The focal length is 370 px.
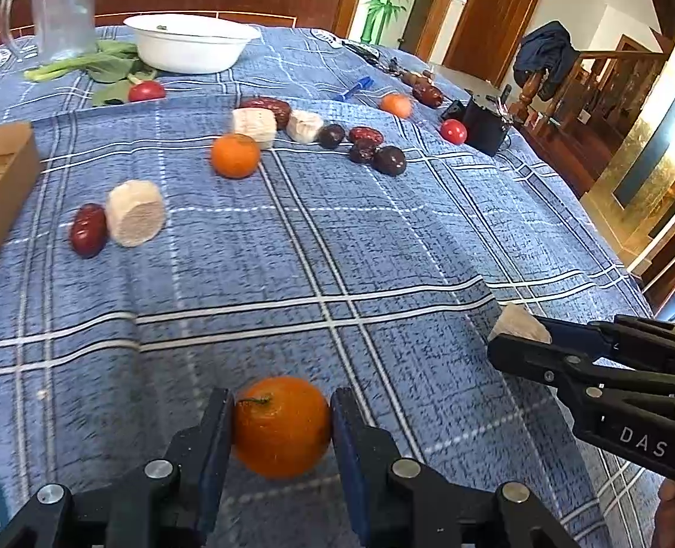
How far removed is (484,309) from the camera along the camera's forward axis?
0.219 meters

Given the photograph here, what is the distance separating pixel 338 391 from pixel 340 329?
0.209 feet

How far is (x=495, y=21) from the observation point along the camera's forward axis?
3.484m

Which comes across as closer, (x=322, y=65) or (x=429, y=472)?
(x=429, y=472)

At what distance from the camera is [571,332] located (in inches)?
6.67

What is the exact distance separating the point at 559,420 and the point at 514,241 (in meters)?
0.150

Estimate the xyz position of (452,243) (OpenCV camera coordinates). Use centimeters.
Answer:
(8.2, -2.2, 25.3)

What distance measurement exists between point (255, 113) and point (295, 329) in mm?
163

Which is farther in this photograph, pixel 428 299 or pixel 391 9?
pixel 391 9

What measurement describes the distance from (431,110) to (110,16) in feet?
2.734

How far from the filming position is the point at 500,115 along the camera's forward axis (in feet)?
1.166

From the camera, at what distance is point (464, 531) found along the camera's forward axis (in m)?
0.064

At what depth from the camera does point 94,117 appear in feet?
0.757

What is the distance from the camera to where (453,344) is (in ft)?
0.636

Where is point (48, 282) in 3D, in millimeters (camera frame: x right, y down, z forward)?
(-144, 1, 143)

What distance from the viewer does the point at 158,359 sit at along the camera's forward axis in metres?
0.141

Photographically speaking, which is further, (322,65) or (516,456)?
(322,65)

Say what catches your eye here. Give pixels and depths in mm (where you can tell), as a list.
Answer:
- orange tangerine (281,425): 105 mm
- pale chunk (135,214): 164 mm
- red date (87,228): 154 mm
- clear jug (63,12)
- white bowl (188,46): 288 mm
